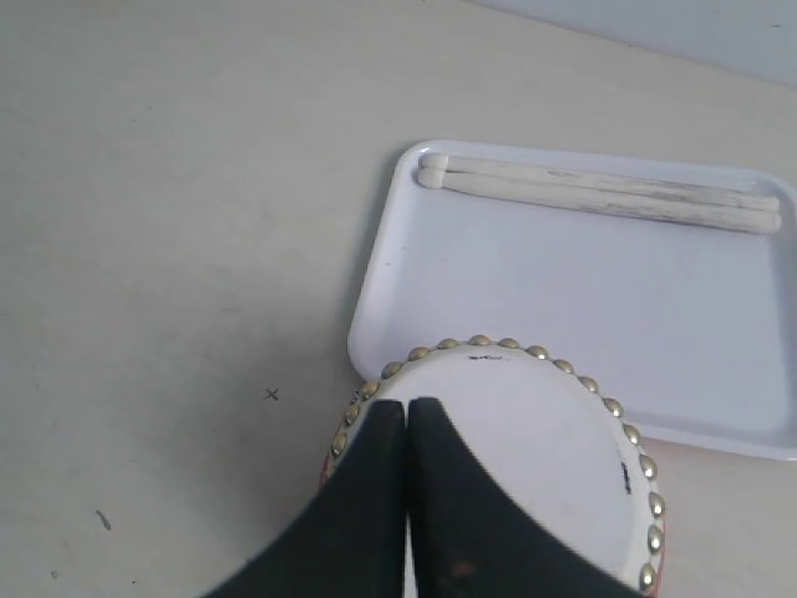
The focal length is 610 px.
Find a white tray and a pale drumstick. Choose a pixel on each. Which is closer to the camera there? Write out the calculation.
White tray: at (676, 314), depth ≈ 37.0 cm
Pale drumstick: at (554, 196), depth ≈ 42.2 cm
Compare the depths: 37.0 < 42.2
Closer: white tray
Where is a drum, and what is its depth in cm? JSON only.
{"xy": [554, 441], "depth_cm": 22.9}
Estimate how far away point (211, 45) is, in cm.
53.8
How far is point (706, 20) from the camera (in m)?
0.456
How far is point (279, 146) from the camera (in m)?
0.470
